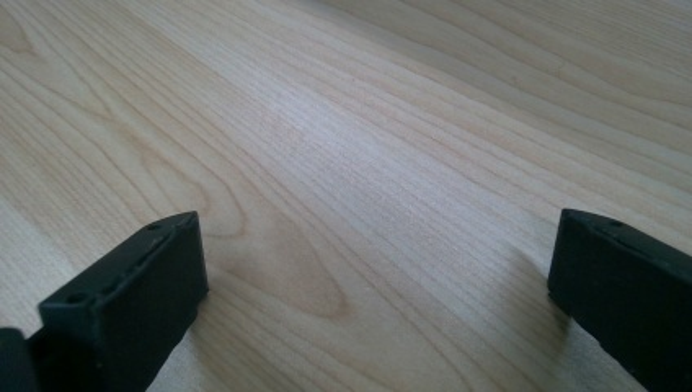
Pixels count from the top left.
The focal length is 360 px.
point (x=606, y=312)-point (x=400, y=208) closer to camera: point (x=606, y=312)
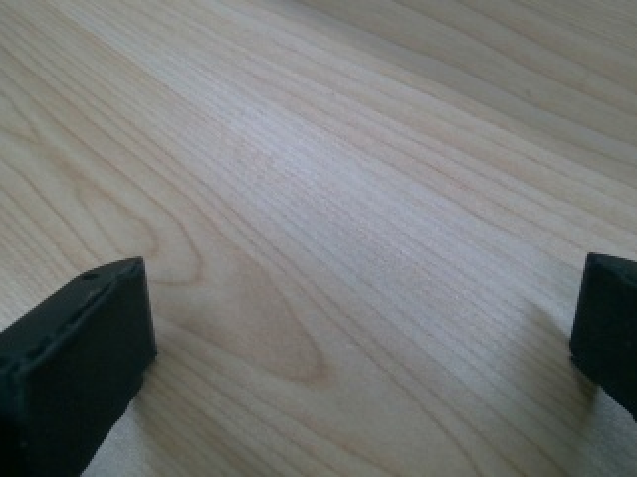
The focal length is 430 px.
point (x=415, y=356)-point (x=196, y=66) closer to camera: point (x=415, y=356)
